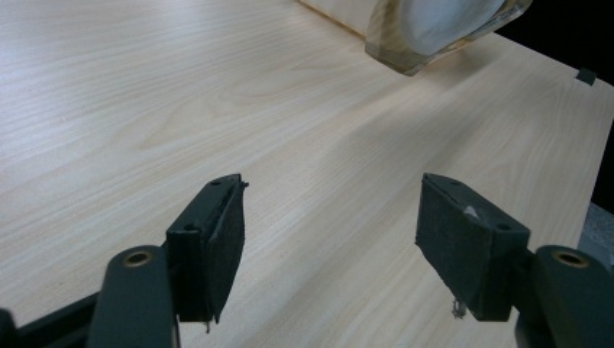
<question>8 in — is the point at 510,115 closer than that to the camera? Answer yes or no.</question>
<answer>no</answer>
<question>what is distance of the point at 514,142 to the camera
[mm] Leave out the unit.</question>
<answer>284</answer>
